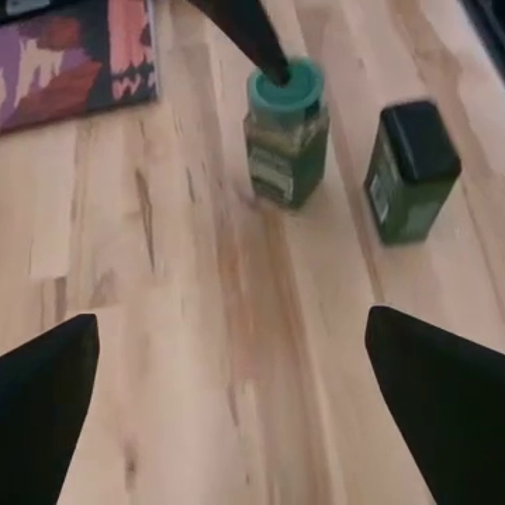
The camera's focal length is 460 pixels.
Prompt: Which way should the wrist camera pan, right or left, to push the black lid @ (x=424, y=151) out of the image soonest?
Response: Left.

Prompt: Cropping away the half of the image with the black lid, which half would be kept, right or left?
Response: Left.

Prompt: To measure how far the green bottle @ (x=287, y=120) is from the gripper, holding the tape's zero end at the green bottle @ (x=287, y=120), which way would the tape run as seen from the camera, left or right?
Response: Left.

